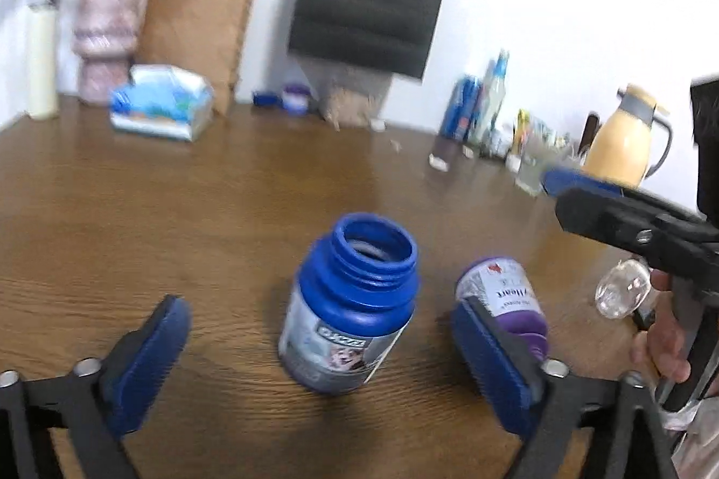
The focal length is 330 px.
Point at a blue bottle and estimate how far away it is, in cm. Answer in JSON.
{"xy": [356, 280], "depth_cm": 14.1}
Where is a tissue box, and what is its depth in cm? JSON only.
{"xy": [165, 100], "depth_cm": 40.6}
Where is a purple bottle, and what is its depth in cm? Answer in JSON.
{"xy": [497, 280], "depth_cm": 21.3}
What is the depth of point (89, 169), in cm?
31.7
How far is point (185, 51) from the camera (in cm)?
51.2
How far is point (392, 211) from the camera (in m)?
0.39
